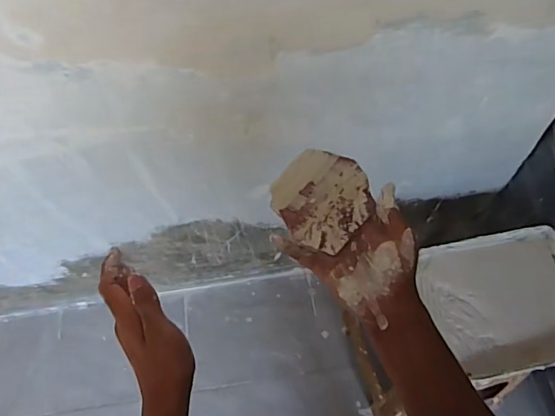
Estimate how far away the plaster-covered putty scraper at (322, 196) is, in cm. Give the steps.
Edge pixels: (356, 162), (291, 239)
Actual size ≈ 10.6 cm
Size in the image = √((356 − 291)² + (239 − 162)²) = 101 px
Focal length ≈ 490 px
Depth = focal length × actual size ÷ size in the image = 490 × 10.6 ÷ 101 = 51.4 cm
